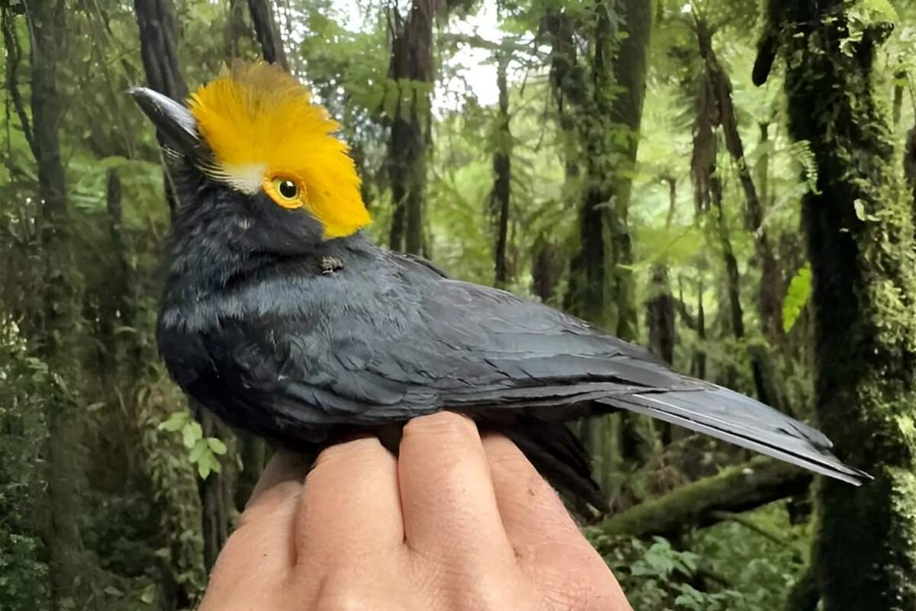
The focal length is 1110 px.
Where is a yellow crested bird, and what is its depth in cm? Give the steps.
Location: (384, 311)
Opposite edges: (131, 91), (856, 481)
Size in pixels = √((856 − 131)² + (481 − 91)²) = 823 px
Real size ≈ 20.5 cm
Depth = focal length × real size / size in pixels = 1110 × 20.5 / 823 = 27.6 cm
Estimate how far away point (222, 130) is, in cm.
27.4
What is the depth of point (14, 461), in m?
0.383
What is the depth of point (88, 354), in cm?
40.6
